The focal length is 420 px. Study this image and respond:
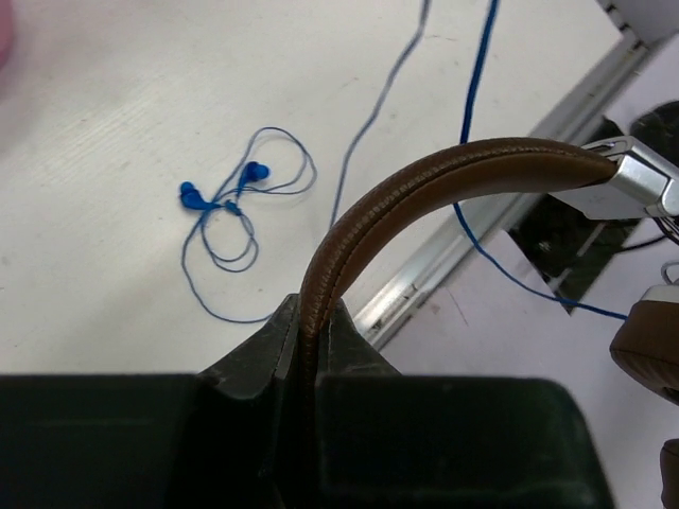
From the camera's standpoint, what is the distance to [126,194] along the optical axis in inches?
12.15

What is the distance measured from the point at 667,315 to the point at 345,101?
0.294 metres

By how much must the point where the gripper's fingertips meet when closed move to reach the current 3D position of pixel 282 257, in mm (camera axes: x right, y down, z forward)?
(-34, -18, 189)

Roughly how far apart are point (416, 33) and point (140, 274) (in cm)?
33.7

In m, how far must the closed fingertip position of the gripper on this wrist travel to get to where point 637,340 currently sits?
0.127

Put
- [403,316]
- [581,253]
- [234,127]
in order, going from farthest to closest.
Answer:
[581,253], [403,316], [234,127]

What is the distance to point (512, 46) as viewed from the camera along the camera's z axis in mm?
439

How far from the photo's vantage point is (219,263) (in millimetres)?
323

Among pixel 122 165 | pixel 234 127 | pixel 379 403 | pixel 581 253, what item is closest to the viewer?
pixel 379 403

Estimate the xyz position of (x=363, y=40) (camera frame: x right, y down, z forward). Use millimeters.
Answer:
(30, -203, 385)

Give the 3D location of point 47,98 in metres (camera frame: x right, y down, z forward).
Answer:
(-0.207, -0.117, 0.300)

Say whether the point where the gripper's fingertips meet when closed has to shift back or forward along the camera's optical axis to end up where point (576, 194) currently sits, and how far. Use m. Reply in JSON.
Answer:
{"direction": "back", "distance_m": 0.020}

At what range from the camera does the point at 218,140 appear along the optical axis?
0.334 meters

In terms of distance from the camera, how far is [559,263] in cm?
41.9

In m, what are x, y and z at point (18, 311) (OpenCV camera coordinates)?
(-0.212, 0.036, 0.279)

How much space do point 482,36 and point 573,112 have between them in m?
0.134

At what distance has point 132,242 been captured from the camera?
306 millimetres

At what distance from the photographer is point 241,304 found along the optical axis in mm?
324

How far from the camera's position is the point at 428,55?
40.5cm

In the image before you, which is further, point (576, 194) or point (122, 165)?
point (122, 165)

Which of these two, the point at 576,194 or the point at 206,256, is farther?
the point at 206,256

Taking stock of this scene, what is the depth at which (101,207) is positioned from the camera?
0.993 feet

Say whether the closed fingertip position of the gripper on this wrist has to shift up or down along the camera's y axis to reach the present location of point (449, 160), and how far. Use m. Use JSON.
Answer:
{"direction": "up", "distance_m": 0.043}

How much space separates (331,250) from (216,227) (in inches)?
9.19

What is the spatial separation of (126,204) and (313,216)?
144 mm

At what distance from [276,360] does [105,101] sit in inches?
12.14

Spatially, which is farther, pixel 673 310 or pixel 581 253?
pixel 581 253
